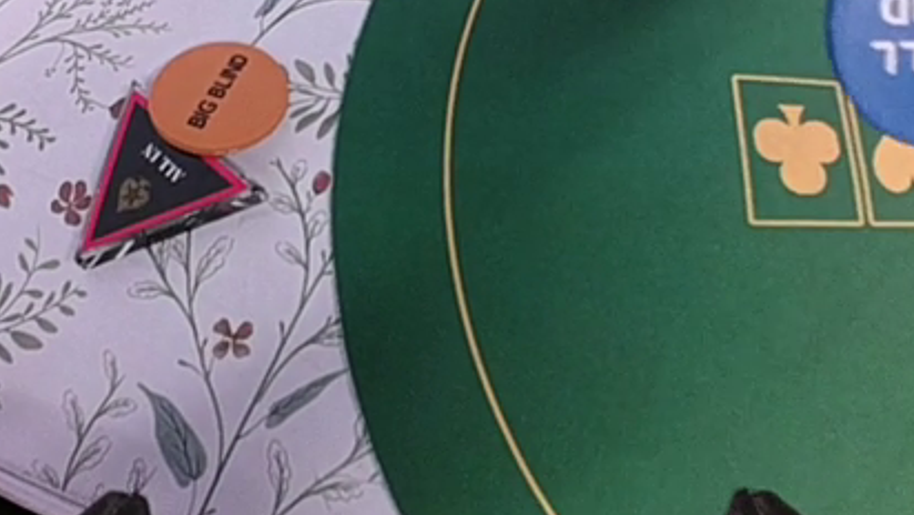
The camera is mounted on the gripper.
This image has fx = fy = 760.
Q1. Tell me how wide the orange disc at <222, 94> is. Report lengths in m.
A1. 0.048 m

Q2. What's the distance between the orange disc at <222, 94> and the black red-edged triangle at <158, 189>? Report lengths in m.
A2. 0.039 m

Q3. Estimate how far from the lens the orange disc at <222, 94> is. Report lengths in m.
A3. 0.248 m

